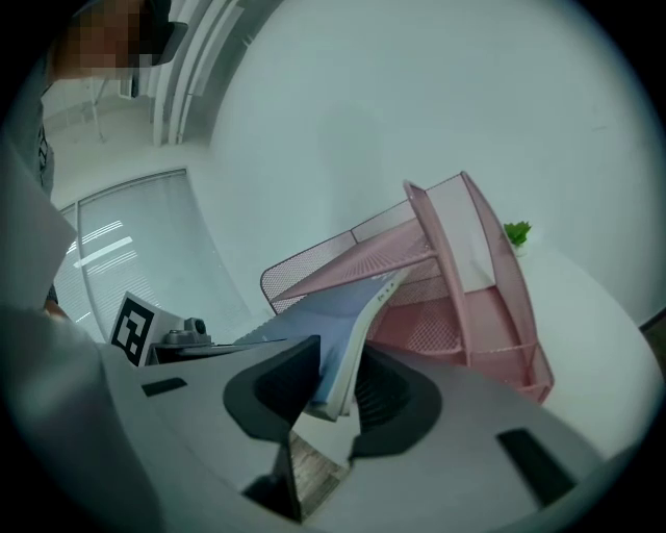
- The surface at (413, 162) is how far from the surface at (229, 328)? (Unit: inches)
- Somewhere around 62.1 inches.
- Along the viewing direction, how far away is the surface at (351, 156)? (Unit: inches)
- 21.4 inches or so.
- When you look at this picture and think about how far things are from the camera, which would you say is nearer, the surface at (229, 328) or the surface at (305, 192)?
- The closer one is the surface at (305, 192).
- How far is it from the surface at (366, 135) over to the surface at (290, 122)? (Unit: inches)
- It's about 17.0 inches.
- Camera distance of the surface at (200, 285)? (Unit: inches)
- Approximately 40.4 inches.
